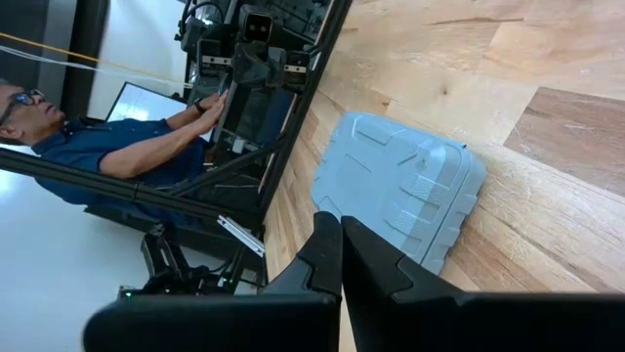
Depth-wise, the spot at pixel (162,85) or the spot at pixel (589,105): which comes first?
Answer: the spot at pixel (589,105)
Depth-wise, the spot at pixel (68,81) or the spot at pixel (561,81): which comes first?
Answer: the spot at pixel (561,81)
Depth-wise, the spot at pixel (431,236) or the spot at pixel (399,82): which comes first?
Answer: the spot at pixel (431,236)
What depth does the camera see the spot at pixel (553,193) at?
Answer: about 179 mm
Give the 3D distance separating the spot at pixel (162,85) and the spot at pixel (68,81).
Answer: about 690 mm
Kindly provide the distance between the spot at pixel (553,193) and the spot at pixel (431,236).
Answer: about 75 mm
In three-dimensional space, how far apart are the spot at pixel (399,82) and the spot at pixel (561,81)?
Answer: about 194 mm
